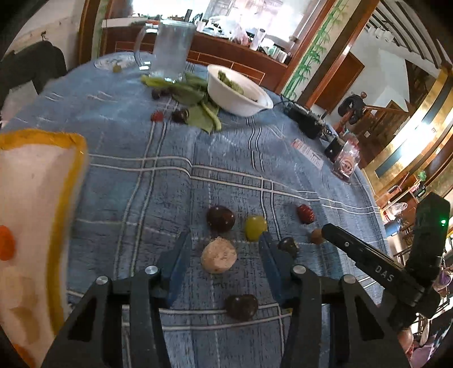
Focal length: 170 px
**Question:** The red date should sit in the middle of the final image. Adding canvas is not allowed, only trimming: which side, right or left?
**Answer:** left

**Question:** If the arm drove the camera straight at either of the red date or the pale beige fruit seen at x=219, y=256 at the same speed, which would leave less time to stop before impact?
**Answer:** the pale beige fruit

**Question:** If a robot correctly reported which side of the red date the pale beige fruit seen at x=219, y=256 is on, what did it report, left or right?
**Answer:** left

